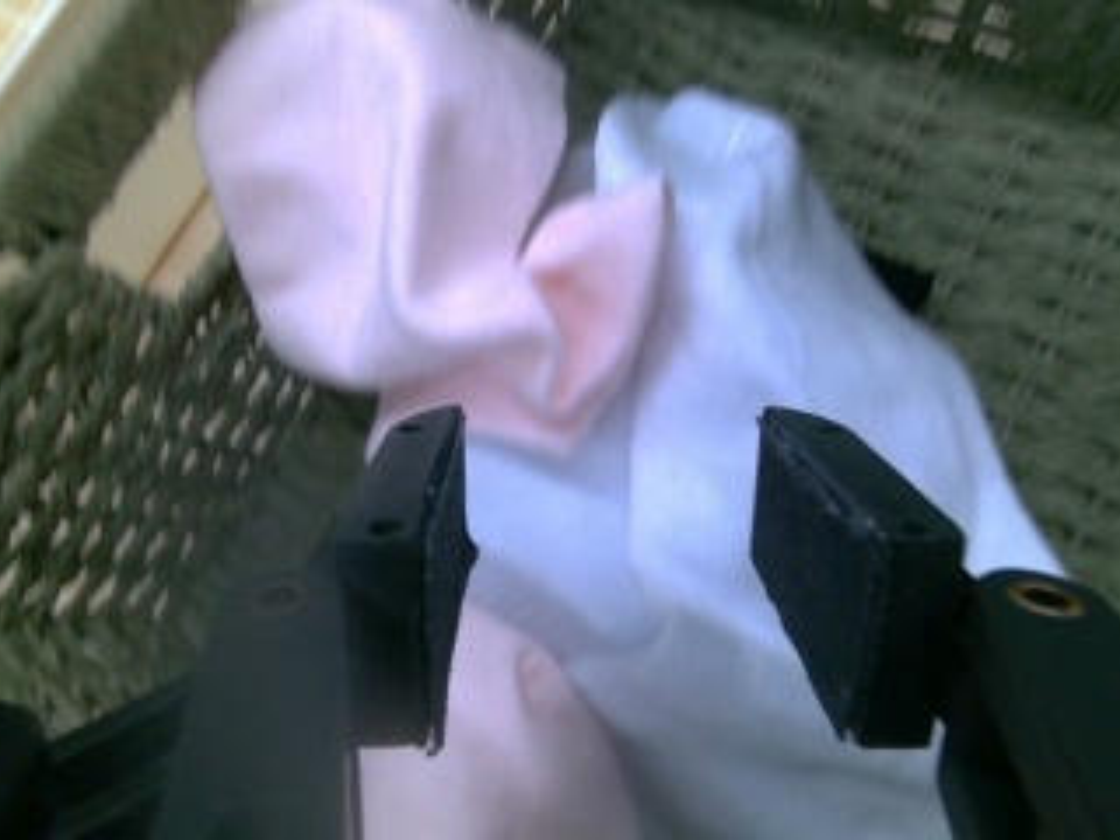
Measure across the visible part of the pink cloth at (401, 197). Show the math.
True size ≈ 9.8 cm
Endpoints: (215, 67), (630, 358)
Size in pixels = sqrt((630 - 215)^2 + (358 - 67)^2) = 507 px
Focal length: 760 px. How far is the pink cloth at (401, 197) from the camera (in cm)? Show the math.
Depth = focal length * true size / size in pixels = 760 * 9.8 / 507 = 14.7 cm
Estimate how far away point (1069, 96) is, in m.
0.19
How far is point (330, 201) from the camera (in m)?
0.15
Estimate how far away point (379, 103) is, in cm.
14.7
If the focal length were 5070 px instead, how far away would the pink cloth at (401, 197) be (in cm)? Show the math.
Depth = focal length * true size / size in pixels = 5070 * 9.8 / 507 = 98.0 cm
